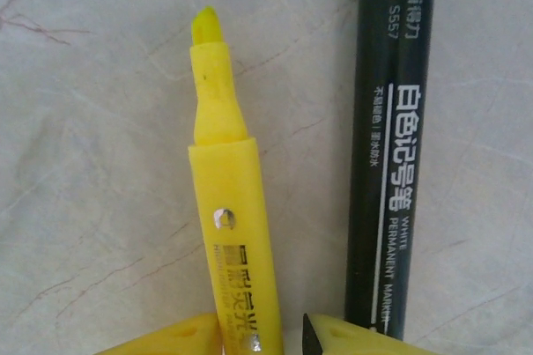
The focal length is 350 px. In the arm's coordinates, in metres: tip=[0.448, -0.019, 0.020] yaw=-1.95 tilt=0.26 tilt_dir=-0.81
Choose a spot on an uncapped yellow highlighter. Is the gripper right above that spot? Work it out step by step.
Uncapped yellow highlighter: pixel (231, 253)
Where the gripper would land: (263, 331)
Offset right in the picture ≈ -0.009 m
Offset up in the picture ≈ 0.027 m
Picture right, in the arm's axes = (cos(yaw), sin(yaw)) = (cos(-1.95), sin(-1.95)) = (-0.370, -0.929)
Picture up, in the arm's axes = (-sin(yaw), cos(yaw)) = (0.929, -0.370)
Move = offset right × picture right + offset up × picture up = -0.009 × (-0.370, -0.929) + 0.027 × (0.929, -0.370) = (0.028, -0.002) m
Goal = tip + move = (0.448, -0.019) + (0.028, -0.002) = (0.476, -0.021) m
Distance to move = √(0.028² + (-0.002)²) = 0.028 m
Lined up (within 0.02 m)? 0.028 ≥ 0.02, so no
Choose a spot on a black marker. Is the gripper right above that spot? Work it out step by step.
Black marker: pixel (394, 165)
Where the gripper would land: (263, 331)
Offset right in the picture ≈ 0.027 m
Offset up in the picture ≈ 0.045 m
Picture right, in the arm's axes = (cos(yaw), sin(yaw)) = (cos(-1.95), sin(-1.95)) = (-0.370, -0.929)
Picture up, in the arm's axes = (-sin(yaw), cos(yaw)) = (0.929, -0.370)
Move = offset right × picture right + offset up × picture up = 0.027 × (-0.370, -0.929) + 0.045 × (0.929, -0.370) = (0.032, -0.042) m
Goal = tip + move = (0.448, -0.019) + (0.032, -0.042) = (0.480, -0.061) m
Distance to move = √(0.032² + (-0.042)²) = 0.053 m
Lined up (within 0.02 m)? 0.053 ≥ 0.02, so no
